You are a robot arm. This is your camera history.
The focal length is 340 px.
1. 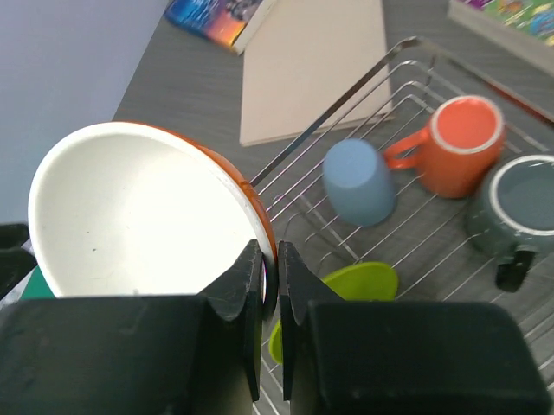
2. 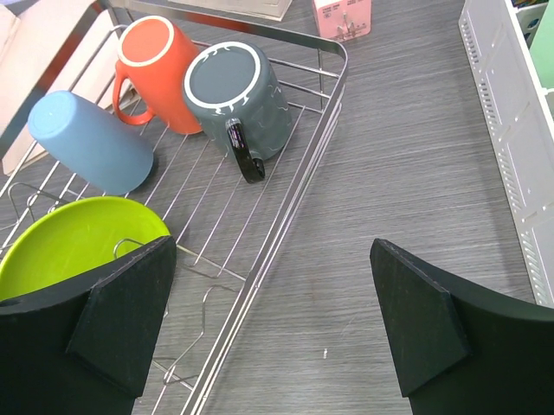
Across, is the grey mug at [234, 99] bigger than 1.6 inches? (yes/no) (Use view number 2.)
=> yes
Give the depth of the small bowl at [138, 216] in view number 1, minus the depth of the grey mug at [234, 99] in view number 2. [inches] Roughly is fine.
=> -5 inches
